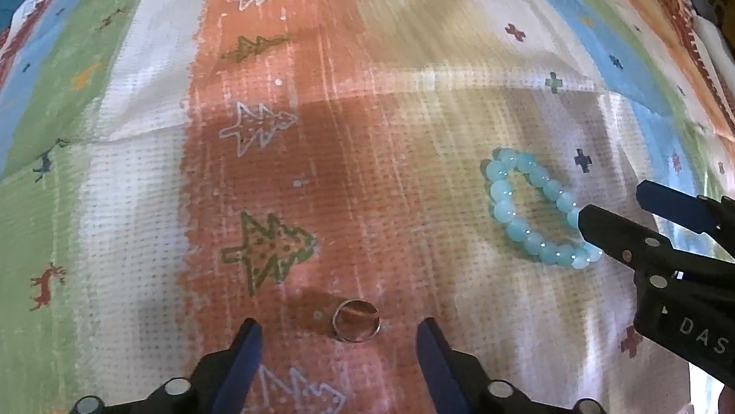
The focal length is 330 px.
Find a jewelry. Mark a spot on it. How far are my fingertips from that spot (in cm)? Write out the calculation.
Where the fingertips would meet: at (338, 330), depth ≈ 13.1 cm
Jewelry: at (349, 329), depth ≈ 13.2 cm
Ahead = object depth − fingertip depth = 13.2 − 13.1 = 0.1 cm
Right of the fingertips ≈ 0.4 cm
Down from the fingertips ≈ 0.0 cm
Straight-line distance = √(ahead² + right² + down²) = √(0.1² + 0.4² + 0.0²) = 0.4 cm
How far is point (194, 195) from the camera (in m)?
0.145
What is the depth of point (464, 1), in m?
0.189
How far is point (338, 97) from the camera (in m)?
0.162
